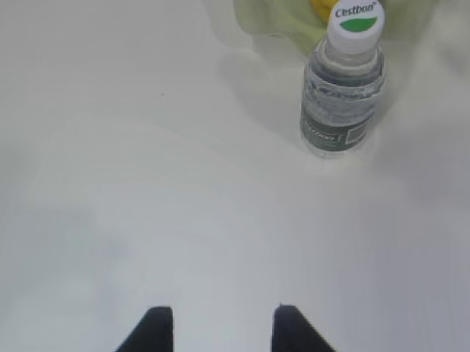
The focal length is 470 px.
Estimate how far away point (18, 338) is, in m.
0.46
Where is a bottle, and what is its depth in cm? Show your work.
Position in the image: (344, 71)
Edges: (304, 75), (383, 81)
Size in the image = sqrt((383 - 304)^2 + (81 - 75)^2) = 79 px
Physical size ≈ 5.4 cm
Depth = focal length * physical size / size in the image = 470 * 5.4 / 79 = 32.1 cm
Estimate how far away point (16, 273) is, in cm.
47.2
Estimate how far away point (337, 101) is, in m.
0.34
